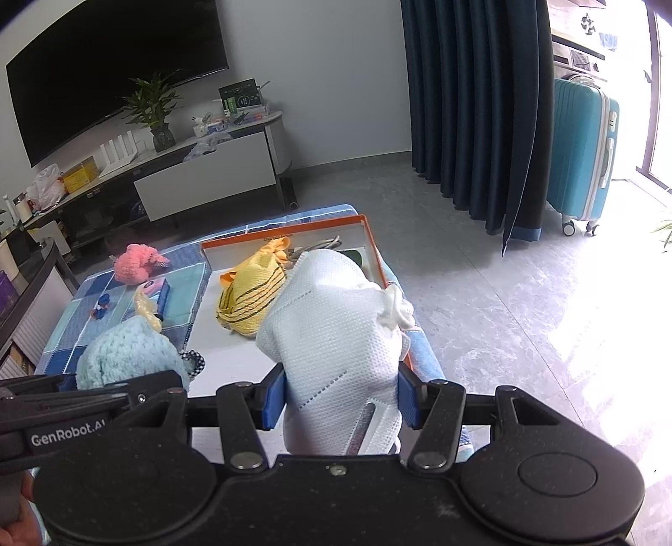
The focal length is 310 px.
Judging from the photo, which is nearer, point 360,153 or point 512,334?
point 512,334

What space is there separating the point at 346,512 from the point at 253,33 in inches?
67.61

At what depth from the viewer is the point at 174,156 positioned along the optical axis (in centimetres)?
112.3

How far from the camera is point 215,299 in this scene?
377mm

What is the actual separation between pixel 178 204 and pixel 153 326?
1.078 meters

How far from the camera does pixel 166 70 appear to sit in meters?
1.036

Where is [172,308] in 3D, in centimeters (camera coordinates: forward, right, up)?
(38.2, -22.2, -1.8)

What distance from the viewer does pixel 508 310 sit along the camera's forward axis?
0.793 metres

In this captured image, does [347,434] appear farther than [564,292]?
No

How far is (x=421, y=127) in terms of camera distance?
52.43 inches

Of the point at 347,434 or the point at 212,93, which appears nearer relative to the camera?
the point at 347,434

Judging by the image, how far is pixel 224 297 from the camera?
0.325 metres

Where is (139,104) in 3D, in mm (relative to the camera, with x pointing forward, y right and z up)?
(1002, -889, 854)

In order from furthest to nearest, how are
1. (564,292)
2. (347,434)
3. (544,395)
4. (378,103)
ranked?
(378,103) → (564,292) → (544,395) → (347,434)

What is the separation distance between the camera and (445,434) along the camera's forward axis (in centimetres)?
6.5

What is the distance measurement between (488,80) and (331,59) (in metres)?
0.853

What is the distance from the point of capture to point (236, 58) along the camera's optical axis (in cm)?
115.4

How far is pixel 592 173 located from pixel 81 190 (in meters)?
2.283

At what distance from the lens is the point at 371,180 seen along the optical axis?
155.5 centimetres

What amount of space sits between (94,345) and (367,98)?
1683 millimetres

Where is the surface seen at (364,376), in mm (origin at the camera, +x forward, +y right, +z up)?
(115, 10, -31)

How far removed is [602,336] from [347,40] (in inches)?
64.53

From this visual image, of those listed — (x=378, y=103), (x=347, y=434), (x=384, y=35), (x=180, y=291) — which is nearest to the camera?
(x=347, y=434)
